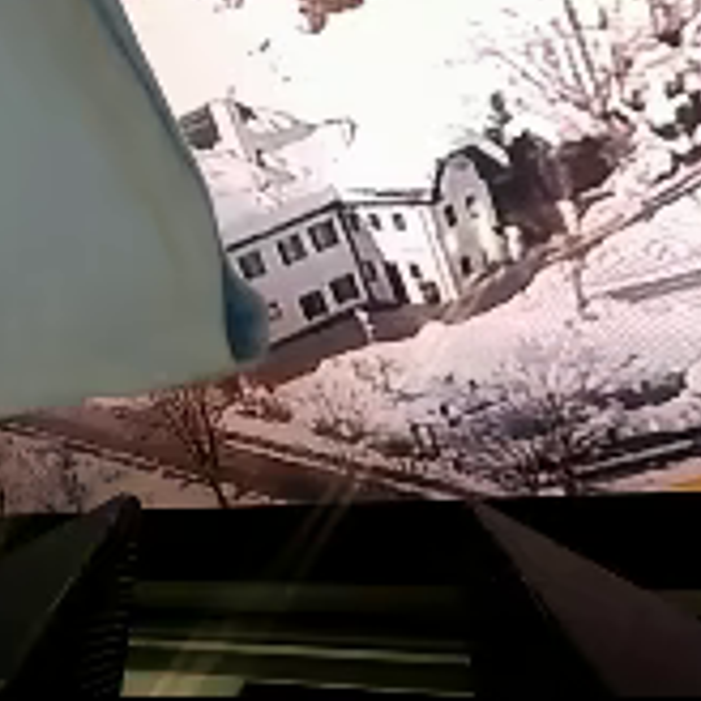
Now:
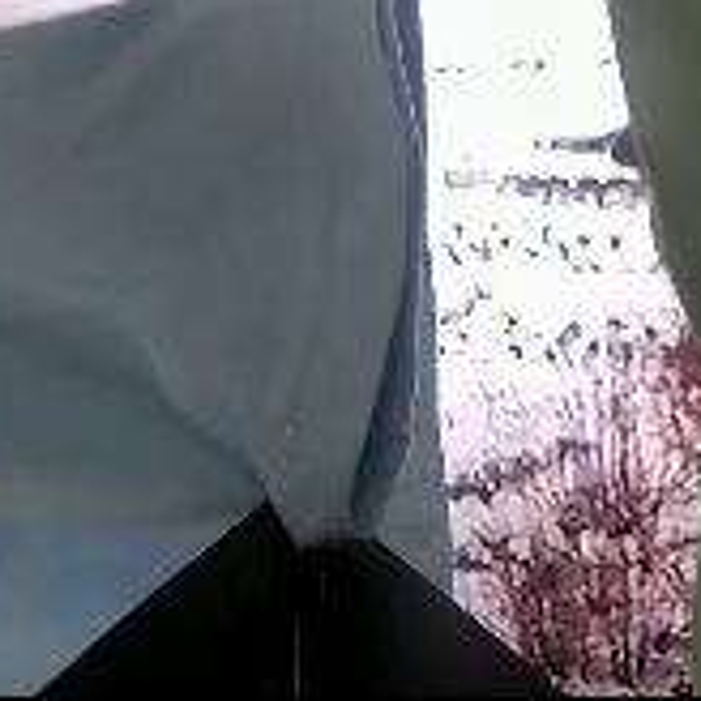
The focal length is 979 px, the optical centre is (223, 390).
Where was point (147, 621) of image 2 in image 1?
on the gripper
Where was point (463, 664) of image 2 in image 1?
on the gripper
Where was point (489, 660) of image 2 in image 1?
on the gripper
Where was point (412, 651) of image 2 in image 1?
on the gripper
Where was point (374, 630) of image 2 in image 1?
on the gripper
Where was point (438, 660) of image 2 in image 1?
on the gripper
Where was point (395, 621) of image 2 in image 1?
on the gripper
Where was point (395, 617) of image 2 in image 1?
on the gripper
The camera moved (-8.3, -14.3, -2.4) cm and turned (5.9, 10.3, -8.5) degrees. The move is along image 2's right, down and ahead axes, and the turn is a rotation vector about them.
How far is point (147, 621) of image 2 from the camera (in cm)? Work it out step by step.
In image 1: it moves with the camera, so can't triangulate
Depth ~ 11.3 cm
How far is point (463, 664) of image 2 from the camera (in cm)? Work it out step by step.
In image 1: it moves with the camera, so can't triangulate
Depth ~ 10.4 cm
